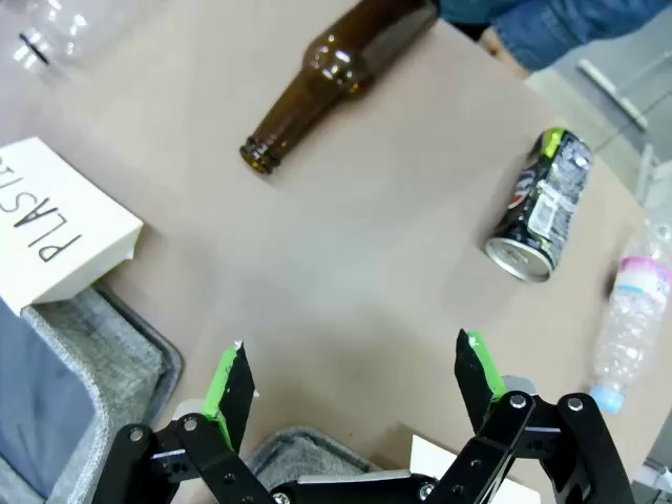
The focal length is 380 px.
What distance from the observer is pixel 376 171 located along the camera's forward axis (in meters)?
0.27

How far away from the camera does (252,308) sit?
0.25 metres

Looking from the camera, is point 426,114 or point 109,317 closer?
point 109,317

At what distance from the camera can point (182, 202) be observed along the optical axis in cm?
24.7

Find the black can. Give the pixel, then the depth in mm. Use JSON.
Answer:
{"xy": [541, 205], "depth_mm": 234}

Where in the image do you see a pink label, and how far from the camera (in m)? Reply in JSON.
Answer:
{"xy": [645, 275], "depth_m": 0.257}

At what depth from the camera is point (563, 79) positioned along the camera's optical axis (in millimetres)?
1162

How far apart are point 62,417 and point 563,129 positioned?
432 millimetres

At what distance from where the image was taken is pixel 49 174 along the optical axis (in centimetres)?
19.3

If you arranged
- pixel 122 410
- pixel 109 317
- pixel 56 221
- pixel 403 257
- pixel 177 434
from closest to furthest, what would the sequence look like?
1. pixel 177 434
2. pixel 122 410
3. pixel 56 221
4. pixel 109 317
5. pixel 403 257

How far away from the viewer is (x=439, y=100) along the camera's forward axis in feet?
0.92

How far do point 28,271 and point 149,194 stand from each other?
0.373 ft

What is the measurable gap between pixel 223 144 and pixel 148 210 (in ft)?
0.23

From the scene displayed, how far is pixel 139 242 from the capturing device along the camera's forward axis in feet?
0.79

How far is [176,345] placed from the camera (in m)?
0.24

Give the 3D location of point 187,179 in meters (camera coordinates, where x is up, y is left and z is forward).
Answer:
(0.056, 0.103, 0.249)

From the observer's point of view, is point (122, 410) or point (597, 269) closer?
point (122, 410)

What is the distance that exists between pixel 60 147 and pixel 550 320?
0.41m

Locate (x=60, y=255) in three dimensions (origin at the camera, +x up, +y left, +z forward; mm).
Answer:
(2, 142, 162)
